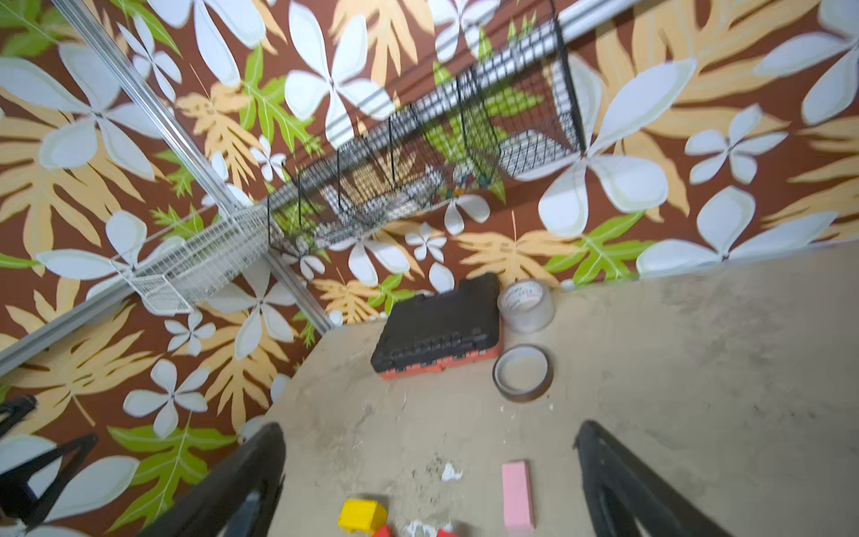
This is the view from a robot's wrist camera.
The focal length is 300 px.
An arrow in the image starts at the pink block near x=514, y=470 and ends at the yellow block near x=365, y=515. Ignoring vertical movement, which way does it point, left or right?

Left

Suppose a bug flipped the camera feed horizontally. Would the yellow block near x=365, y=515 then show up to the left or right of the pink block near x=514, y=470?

Right

